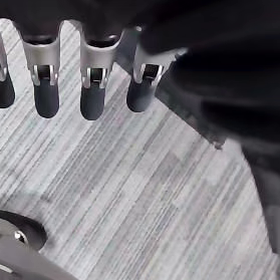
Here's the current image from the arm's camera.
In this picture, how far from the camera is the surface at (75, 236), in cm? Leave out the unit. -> 56.8
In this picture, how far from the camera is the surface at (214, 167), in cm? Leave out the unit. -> 72.8
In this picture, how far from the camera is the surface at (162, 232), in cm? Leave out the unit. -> 64.5
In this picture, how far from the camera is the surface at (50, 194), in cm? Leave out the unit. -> 56.6
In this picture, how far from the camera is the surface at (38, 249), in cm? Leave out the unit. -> 53.1
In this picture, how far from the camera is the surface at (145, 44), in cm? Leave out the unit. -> 8.3
